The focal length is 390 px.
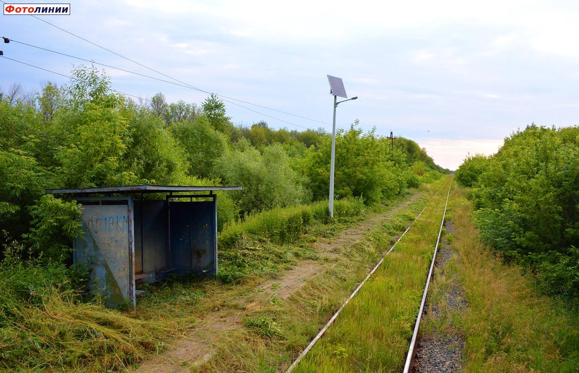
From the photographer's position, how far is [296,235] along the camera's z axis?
16.3 meters

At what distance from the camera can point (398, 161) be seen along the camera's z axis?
163ft

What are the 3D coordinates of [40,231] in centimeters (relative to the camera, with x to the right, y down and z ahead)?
(-470, 85, 734)

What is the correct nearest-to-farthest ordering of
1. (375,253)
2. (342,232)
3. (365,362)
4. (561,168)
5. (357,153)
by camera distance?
1. (365,362)
2. (561,168)
3. (375,253)
4. (342,232)
5. (357,153)

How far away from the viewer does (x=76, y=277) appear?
7.32m

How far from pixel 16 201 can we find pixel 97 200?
1.59 m

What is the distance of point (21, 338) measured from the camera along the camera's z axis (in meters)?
5.39

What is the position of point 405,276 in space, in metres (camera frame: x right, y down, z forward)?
(3.08, 2.38, 10.26)

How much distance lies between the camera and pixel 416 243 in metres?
15.2

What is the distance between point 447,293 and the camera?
9320mm

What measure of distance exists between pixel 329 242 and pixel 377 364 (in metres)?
10.1

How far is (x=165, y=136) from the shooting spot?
1277 centimetres

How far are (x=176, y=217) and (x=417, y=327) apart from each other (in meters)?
6.78

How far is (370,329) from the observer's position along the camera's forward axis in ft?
22.4

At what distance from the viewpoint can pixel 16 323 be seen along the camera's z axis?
5.61m

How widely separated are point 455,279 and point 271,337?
6.10 meters

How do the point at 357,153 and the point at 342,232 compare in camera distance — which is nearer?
the point at 342,232

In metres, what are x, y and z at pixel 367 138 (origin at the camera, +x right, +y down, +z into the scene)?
(5.77, -3.57, 28.89)

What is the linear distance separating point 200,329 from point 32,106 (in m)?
7.47

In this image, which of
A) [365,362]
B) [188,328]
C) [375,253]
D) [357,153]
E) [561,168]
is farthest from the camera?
[357,153]

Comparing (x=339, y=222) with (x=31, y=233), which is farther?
(x=339, y=222)

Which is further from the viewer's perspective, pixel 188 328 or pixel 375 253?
pixel 375 253

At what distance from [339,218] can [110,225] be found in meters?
15.6
